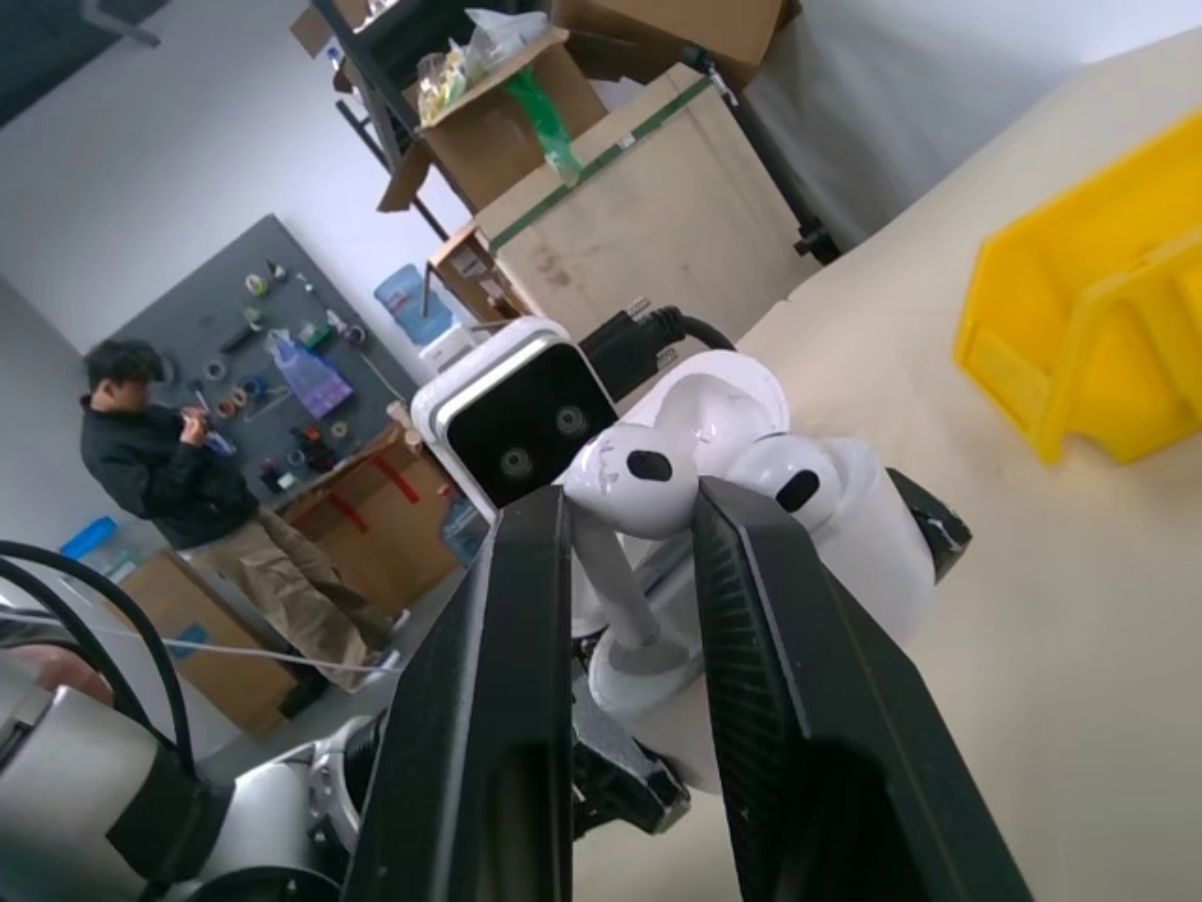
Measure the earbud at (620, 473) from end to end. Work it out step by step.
Actual span ≈ 1.7 cm
Edges: (576, 458), (693, 498)
Span in pixels = √((693 - 576)² + (498 - 458)²) = 124 px
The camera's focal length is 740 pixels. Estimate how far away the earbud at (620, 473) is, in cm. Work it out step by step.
Depth = focal length × actual span / span in pixels = 740 × 1.7 / 124 = 10.1 cm
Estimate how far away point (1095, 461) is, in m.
0.31
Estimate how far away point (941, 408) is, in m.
0.42
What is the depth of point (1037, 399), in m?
0.30
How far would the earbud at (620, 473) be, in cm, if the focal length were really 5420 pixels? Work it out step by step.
Depth = focal length × actual span / span in pixels = 5420 × 1.7 / 124 = 74.3 cm
